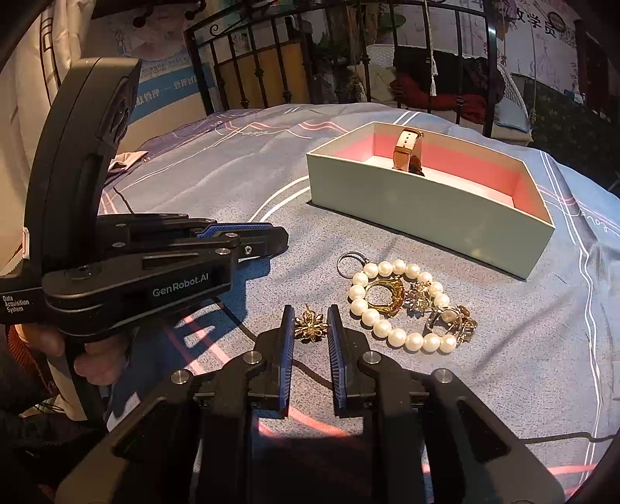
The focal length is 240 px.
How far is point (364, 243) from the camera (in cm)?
16.8
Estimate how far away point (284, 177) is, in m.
0.249
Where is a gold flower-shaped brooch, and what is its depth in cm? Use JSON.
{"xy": [310, 328], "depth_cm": 11.9}
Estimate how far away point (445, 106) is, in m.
0.970
